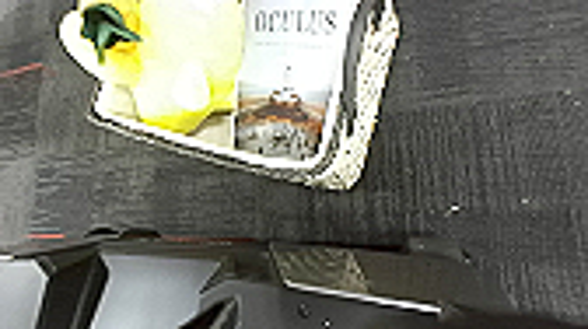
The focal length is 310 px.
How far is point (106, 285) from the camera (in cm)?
35.6
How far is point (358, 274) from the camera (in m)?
0.25
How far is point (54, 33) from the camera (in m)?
0.81
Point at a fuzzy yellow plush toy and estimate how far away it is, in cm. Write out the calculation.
Pixel: (155, 47)
Opposite edges: (82, 66), (239, 66)
Apparent size = 239 - 82 = 157 px
Actual size ≈ 20.7 cm
Distance = focal length × actual size / apparent size = 310 × 20.7 / 157 = 40.9 cm
